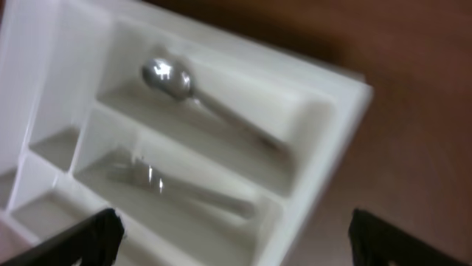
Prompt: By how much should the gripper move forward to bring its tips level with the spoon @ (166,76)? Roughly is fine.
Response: Looking down the gripper's axis, the fingertips are behind the spoon @ (166,76) by 22 cm.

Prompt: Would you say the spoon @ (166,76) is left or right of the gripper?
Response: The spoon @ (166,76) lies to the gripper's left.

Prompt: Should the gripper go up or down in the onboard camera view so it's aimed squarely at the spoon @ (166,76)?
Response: In the wrist camera frame, the gripper points at the spoon @ (166,76) by going up.

